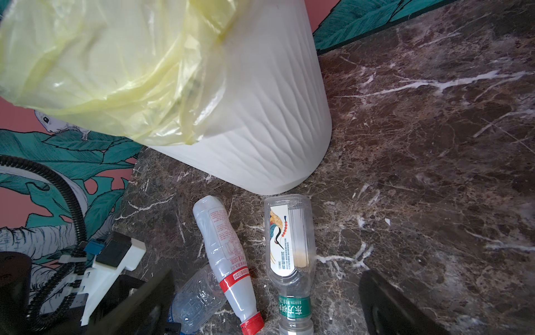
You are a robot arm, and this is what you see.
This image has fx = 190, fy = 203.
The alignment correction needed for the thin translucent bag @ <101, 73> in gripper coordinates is 9 centimeters to the left and 9 centimeters up.
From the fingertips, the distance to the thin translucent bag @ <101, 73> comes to 14 centimeters.
